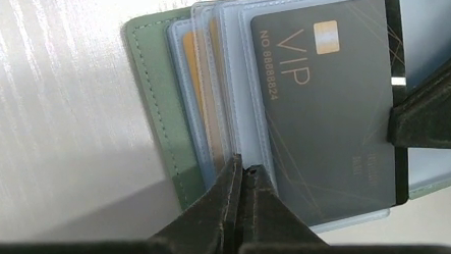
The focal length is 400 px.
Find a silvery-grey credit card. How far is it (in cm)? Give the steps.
Pixel: (331, 63)
Edges: (323, 5), (358, 215)
Size in the image = √((358 − 323)² + (215 − 5)²) = 213 px
Physical size ≈ 8.1 cm
Distance = focal length × physical size / size in the image = 400 × 8.1 / 213 = 15.2 cm
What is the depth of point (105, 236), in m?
0.137
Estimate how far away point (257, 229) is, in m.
0.085
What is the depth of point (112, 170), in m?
0.137
